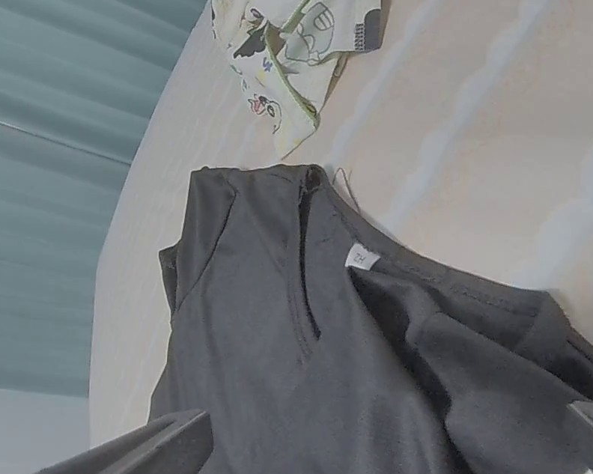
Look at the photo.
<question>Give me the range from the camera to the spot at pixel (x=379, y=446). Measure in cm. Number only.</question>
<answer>13.7</answer>
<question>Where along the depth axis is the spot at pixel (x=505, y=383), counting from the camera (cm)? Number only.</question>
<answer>11.3</answer>
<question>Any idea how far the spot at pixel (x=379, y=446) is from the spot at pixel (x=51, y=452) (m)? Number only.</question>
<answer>2.573</answer>
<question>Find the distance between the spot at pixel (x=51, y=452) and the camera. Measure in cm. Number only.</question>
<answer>192.6</answer>
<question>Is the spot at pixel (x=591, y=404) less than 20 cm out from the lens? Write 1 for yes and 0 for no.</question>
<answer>1</answer>
